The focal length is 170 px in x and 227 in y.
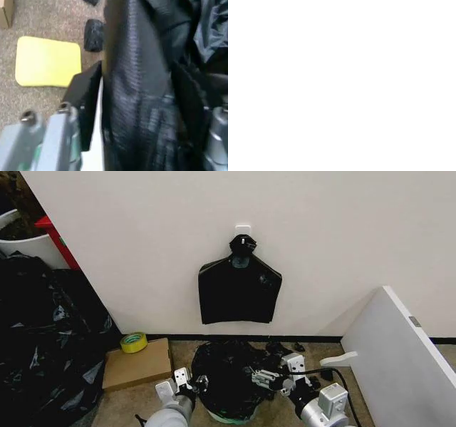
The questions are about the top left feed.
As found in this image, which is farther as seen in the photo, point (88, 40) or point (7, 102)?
point (88, 40)

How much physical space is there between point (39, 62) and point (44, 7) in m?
0.108

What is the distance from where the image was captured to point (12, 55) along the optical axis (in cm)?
31.6

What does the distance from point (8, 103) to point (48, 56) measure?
0.090m

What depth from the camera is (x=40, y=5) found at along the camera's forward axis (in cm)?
35.5

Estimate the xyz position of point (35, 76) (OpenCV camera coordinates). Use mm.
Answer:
(-139, -12, 304)

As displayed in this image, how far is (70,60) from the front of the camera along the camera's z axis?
329mm

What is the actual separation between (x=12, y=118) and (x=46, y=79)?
0.074 metres

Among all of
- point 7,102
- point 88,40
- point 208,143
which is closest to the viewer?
point 208,143

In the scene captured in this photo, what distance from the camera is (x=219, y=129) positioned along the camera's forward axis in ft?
0.265

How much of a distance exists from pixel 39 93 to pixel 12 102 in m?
0.043

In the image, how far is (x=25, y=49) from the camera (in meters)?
0.302

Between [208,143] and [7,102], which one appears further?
[7,102]

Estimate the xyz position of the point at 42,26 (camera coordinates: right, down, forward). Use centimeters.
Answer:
(-14.8, -9.3, 34.9)

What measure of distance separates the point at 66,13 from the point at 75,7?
0.025m

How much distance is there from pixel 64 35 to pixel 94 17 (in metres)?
0.082

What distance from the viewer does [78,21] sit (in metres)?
0.381

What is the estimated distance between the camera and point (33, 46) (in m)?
0.307

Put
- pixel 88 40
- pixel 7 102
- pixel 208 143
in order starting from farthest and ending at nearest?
pixel 88 40 → pixel 7 102 → pixel 208 143

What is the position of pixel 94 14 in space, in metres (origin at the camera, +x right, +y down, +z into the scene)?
(-0.047, -0.130, 0.401)

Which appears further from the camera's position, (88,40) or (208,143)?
(88,40)

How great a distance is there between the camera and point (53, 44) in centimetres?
32.1

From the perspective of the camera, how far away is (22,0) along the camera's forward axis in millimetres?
343
